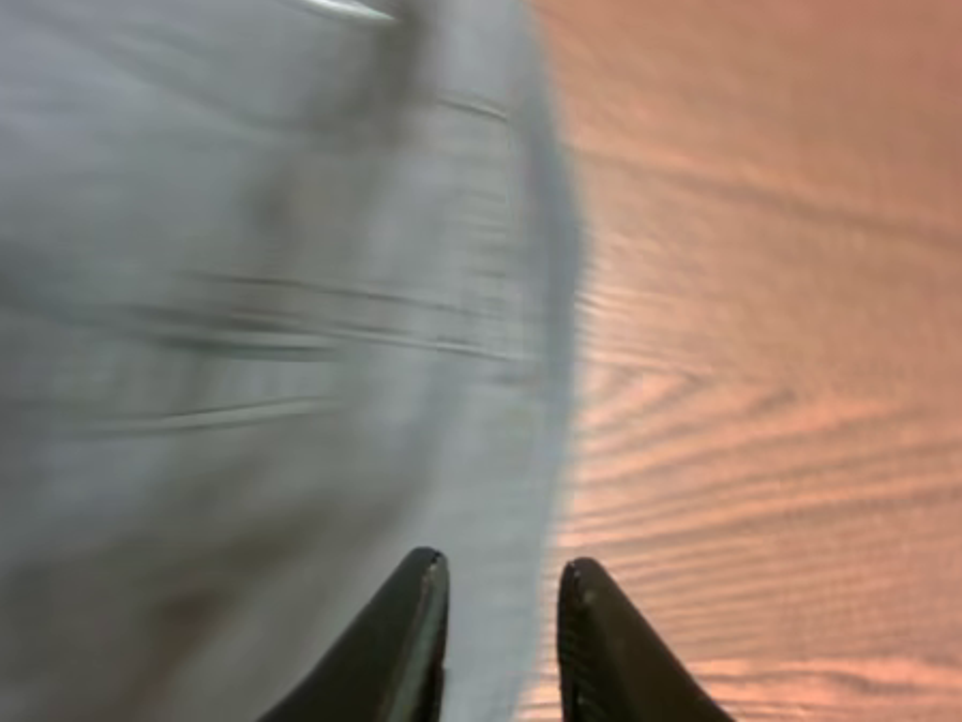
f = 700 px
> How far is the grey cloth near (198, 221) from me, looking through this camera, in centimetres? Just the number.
24.1
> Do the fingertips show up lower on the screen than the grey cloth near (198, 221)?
yes
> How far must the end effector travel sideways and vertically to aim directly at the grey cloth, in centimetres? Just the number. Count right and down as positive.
[-10.7, -0.3]
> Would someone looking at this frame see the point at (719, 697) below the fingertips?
yes
